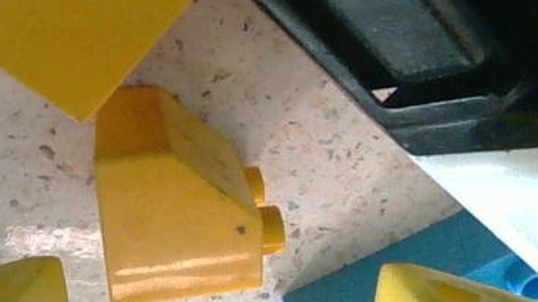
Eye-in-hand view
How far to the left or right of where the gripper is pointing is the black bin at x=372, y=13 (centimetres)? Right 2.2 cm.
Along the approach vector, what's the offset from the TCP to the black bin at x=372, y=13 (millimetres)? 11 mm.
